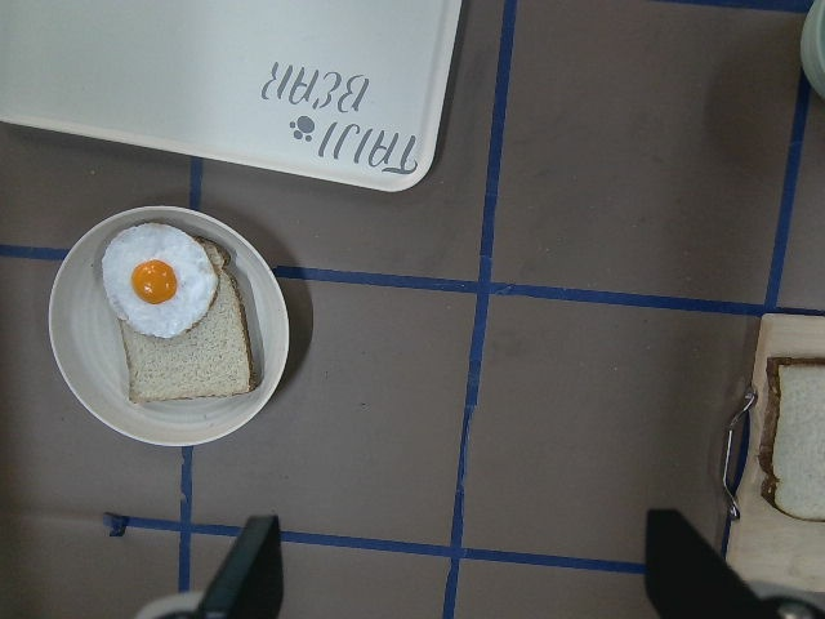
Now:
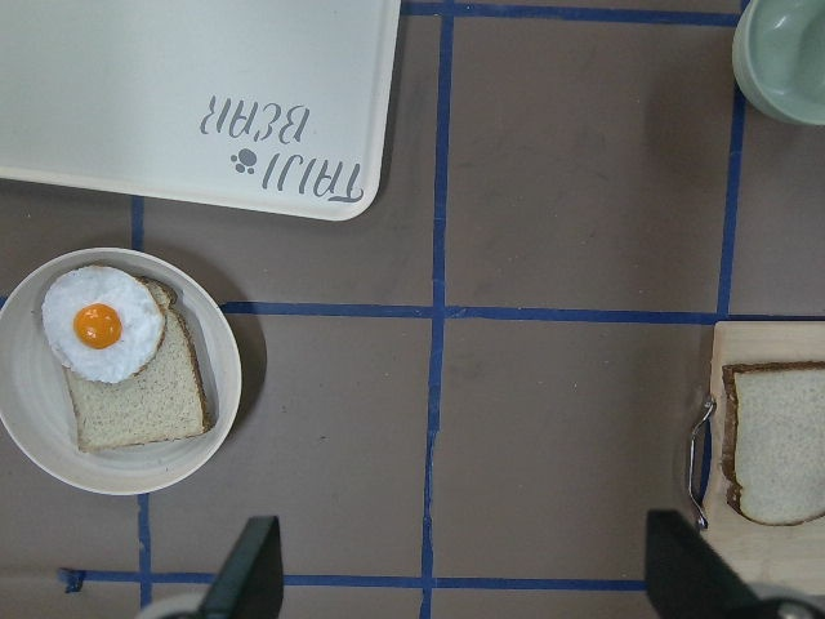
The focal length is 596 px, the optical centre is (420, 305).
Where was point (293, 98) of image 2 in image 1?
[353, 67]
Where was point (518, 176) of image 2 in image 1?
[573, 155]
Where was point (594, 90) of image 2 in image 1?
[656, 73]
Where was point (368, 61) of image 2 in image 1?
[429, 33]
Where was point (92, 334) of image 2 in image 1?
[148, 289]
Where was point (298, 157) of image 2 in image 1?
[355, 127]
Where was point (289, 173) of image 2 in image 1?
[345, 142]
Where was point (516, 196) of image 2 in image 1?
[569, 176]
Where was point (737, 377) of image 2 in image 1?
[782, 370]
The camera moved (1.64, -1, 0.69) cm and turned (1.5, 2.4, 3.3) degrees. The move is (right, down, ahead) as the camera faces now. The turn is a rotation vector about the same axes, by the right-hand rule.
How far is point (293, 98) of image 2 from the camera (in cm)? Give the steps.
In image 1: (353, 67)
Lens distortion: small
With the camera's turn undone = (353, 67) rotated by (-1.5, -2.4, -3.3) degrees = (315, 88)
Parallax in x = 315 - 293 = 22 px
Pixels from centre = 315 - 420 = -105 px
Depth = (focal length * move right - pixels from centre * move ahead) / parallax = (596 * 1.64 - (-105) * 0.69) / 22 = (977.44 - (-72.45)) / 22 = 1049.89 / 22 = 47.7 cm
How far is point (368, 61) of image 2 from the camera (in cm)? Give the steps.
In image 1: (429, 33)
Lens distortion: small
With the camera's turn undone = (429, 33) rotated by (-1.5, -2.4, -3.3) degrees = (389, 52)
Parallax in x = 389 - 368 = 21 px
Pixels from centre = 389 - 420 = -31 px
Depth = (focal length * move right - pixels from centre * move ahead) / parallax = (596 * 1.64 - (-31) * 0.69) / 21 = (977.44 - (-21.39)) / 21 = 998.83 / 21 = 47.6 cm
